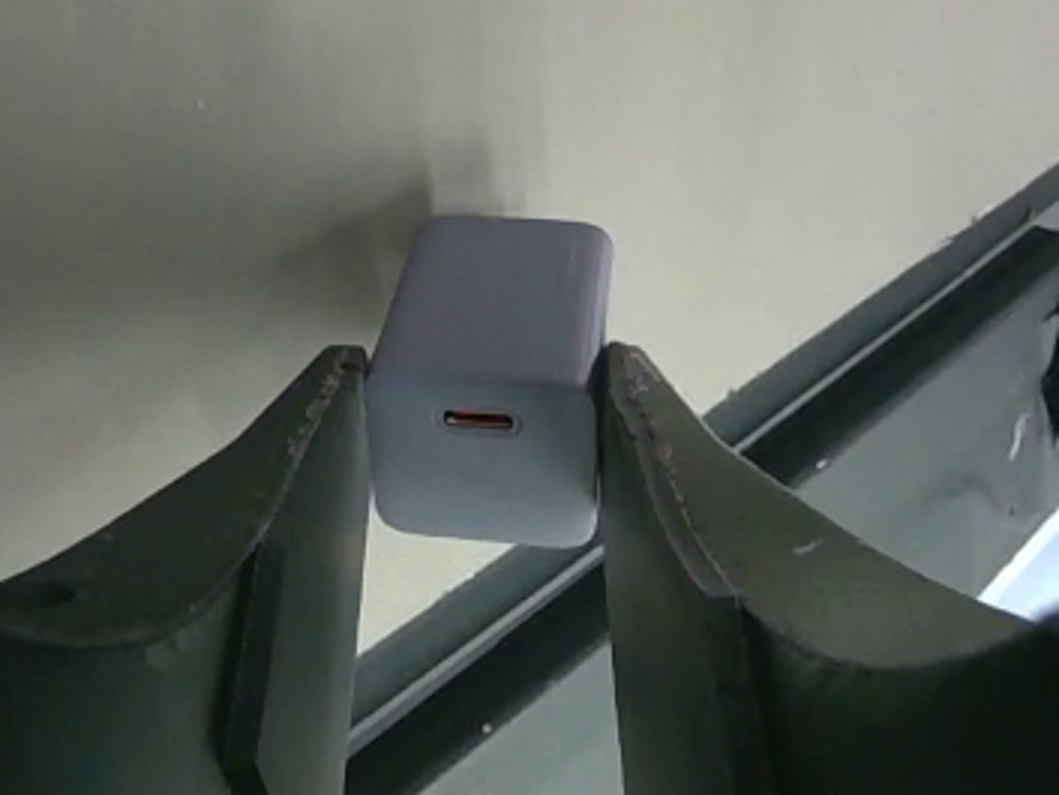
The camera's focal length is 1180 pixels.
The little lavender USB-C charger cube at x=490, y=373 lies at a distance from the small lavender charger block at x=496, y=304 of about 13 mm.
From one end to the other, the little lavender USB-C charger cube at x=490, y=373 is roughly 42 mm.
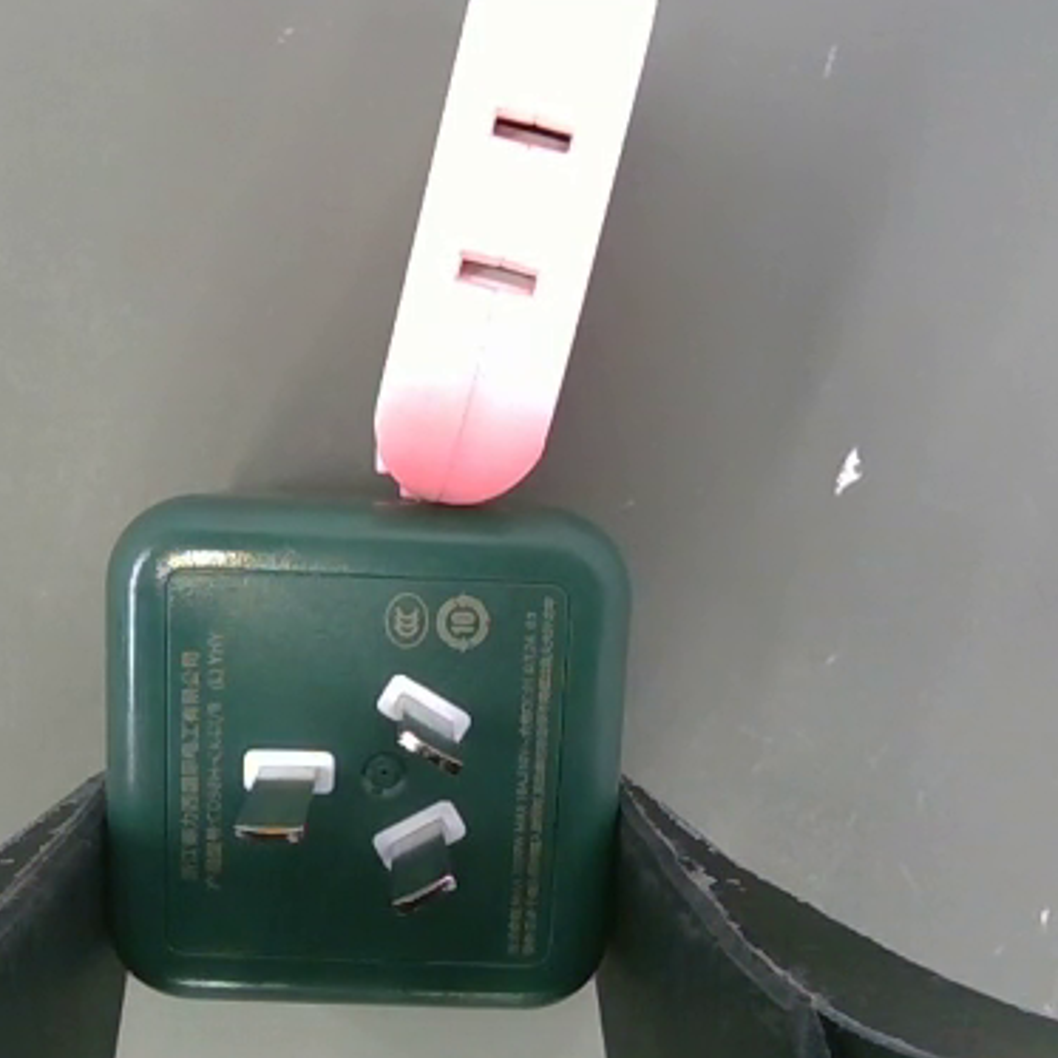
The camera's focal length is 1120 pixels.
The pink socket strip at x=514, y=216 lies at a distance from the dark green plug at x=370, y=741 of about 54 mm.
